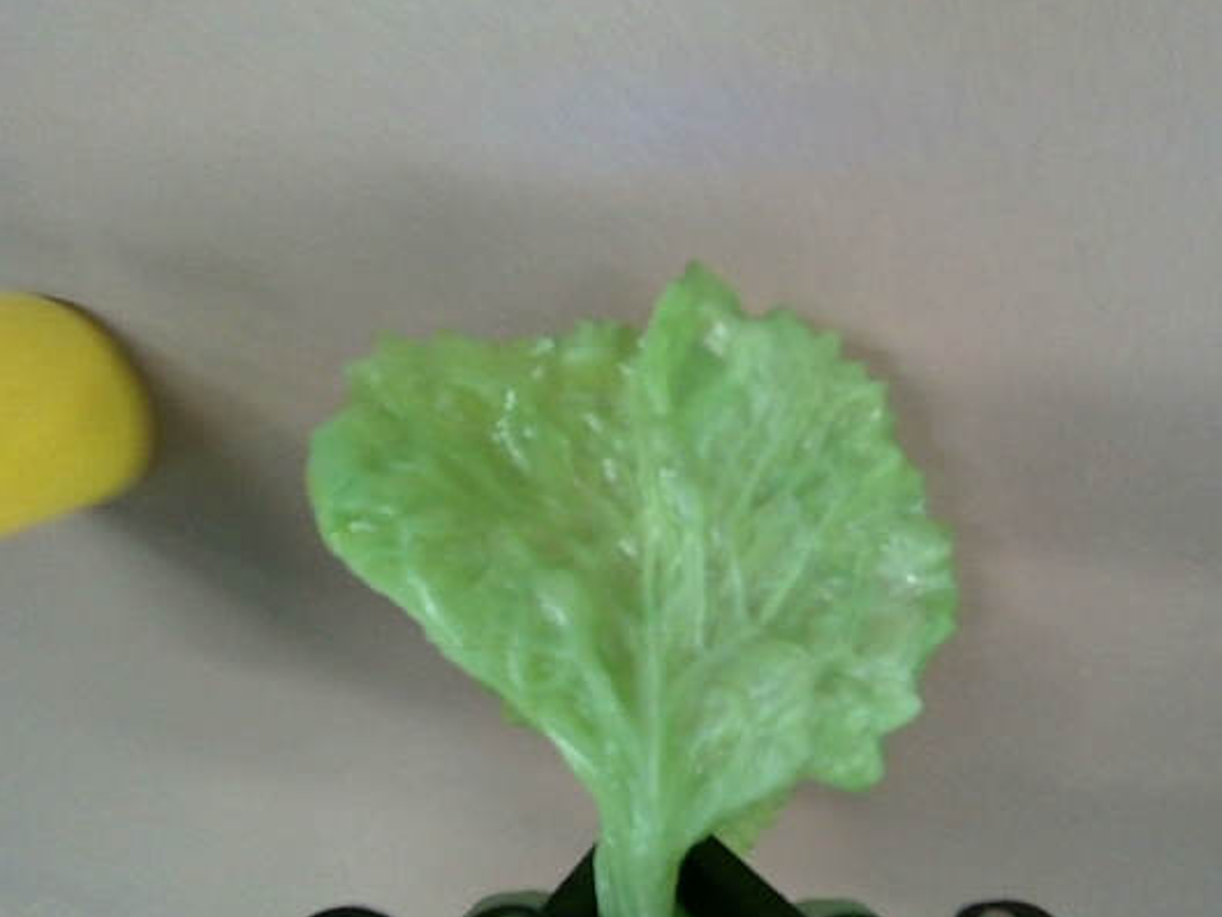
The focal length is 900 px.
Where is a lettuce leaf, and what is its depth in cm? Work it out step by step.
Pixel: (663, 531)
Endpoints: (521, 722), (923, 496)
Span in pixels = √((923 − 521)² + (722 − 496)²) = 461 px
Real span ≈ 7.3 cm
Distance = focal length × real span ÷ span in pixels = 900 × 7.3 ÷ 461 = 14.3 cm
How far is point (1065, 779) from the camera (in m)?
0.177
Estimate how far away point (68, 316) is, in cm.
18.3
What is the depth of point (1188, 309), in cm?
14.4
